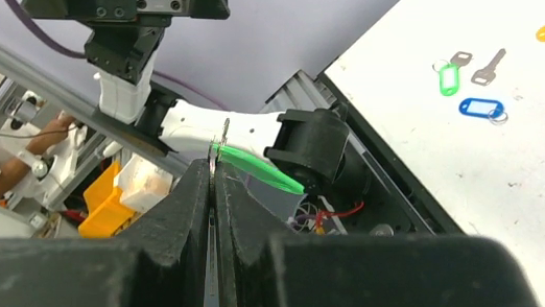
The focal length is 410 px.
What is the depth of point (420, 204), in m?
0.468
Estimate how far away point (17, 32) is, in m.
0.629
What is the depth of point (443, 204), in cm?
44.5
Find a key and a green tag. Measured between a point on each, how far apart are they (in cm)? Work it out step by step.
Key: at (483, 76), depth ≈ 48.9 cm
Green tag: at (448, 74), depth ≈ 52.8 cm
Difference across the image ≈ 2.3 cm
Depth difference = 52.8 - 48.9 = 3.9 cm
Straight-line distance = √(difference across the image² + depth difference²) = √(2.3² + 3.9²) = 4.5 cm
